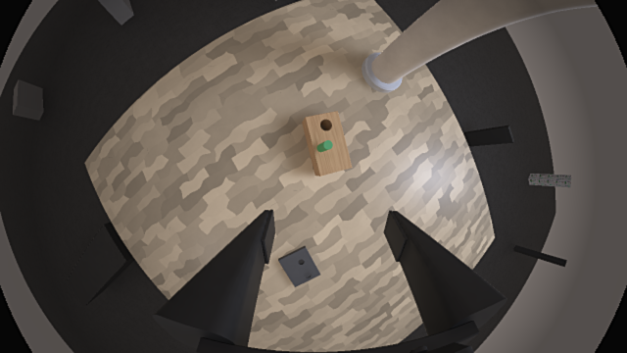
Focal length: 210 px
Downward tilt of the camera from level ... 79°
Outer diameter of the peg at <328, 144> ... 0.013 metres
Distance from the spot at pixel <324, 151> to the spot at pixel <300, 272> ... 0.226 metres
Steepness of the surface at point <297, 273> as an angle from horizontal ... 0°
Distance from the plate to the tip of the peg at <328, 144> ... 0.045 metres
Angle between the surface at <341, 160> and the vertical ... 90°
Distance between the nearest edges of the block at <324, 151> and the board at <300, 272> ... 0.131 metres
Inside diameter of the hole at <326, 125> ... 0.020 metres
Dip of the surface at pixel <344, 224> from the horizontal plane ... 0°
